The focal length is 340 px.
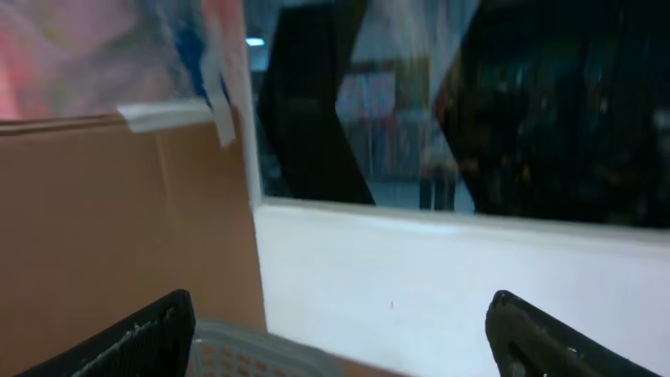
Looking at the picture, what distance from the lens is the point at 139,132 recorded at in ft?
1.815

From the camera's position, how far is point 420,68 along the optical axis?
645 mm

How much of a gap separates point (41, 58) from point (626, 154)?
0.873 metres

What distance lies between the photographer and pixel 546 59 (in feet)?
1.844

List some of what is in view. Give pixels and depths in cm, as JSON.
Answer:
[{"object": "cardboard panel", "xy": [105, 230], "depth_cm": 51.0}]

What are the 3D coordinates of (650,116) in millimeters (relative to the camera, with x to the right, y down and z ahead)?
(493, -113, 529)

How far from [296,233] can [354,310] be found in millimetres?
222

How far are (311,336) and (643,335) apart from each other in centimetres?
65.6

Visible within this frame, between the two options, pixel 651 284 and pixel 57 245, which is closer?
pixel 57 245

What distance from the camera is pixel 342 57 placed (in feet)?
2.293

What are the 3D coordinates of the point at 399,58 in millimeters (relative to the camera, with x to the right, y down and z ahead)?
(120, -252, 655)

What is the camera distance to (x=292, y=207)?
0.808 m

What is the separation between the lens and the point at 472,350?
2.251 feet

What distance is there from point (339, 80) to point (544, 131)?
400 mm

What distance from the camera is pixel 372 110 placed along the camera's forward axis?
0.702 m

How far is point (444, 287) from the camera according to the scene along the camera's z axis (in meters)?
0.680

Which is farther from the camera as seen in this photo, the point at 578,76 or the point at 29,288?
the point at 578,76

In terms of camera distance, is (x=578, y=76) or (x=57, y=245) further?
(x=578, y=76)
